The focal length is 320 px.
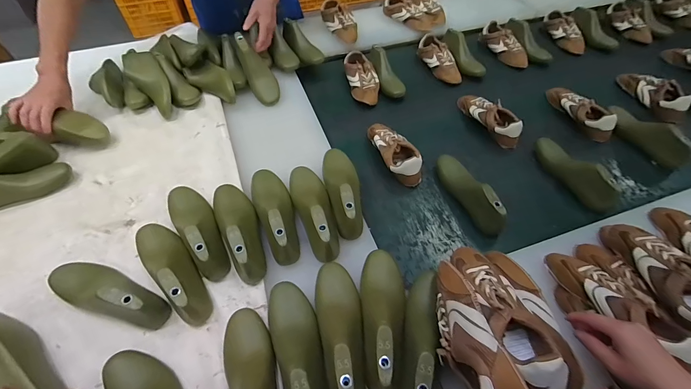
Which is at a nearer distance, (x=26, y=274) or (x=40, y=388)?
(x=40, y=388)

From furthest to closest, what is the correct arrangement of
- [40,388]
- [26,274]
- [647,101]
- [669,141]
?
[647,101], [669,141], [26,274], [40,388]

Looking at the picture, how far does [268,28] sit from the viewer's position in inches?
36.28

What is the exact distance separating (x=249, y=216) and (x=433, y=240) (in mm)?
395

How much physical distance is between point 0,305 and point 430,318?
0.75 metres

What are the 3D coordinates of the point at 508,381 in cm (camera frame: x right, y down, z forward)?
(19.3, 22.3, 38.0)

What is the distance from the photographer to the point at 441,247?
0.69m

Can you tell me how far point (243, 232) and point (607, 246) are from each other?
69.6 cm

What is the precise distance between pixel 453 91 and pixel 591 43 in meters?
0.69

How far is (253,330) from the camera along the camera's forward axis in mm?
509

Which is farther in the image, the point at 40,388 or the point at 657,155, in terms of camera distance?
the point at 657,155

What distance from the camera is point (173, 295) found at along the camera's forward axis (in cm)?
50.4

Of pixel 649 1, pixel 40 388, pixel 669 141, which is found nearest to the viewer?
pixel 40 388

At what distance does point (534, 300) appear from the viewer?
0.50m

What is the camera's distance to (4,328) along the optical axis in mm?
493

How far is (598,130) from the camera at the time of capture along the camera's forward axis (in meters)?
0.90

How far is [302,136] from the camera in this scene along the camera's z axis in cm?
82.4

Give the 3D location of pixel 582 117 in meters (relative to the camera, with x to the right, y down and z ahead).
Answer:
(0.676, -0.220, 0.913)

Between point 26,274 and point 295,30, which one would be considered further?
point 295,30

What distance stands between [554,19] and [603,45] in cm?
22.1

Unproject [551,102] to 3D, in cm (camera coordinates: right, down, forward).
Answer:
(64.2, -28.7, 99.7)

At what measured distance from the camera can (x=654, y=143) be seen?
0.87 meters

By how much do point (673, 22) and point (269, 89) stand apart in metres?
1.76
